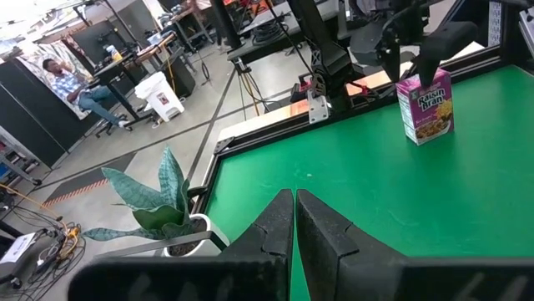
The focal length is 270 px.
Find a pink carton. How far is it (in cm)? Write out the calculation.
Position in the image: (425, 104)
Edge pixels: (402, 112), (451, 102)
Span in pixels = √((451 − 402)² + (112 − 102)²) = 50 px
Physical span ≈ 8.5 cm
Distance = focal length × physical span / span in pixels = 270 × 8.5 / 50 = 45.9 cm
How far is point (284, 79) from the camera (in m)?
3.17
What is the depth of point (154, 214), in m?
0.38
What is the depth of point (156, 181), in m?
2.68
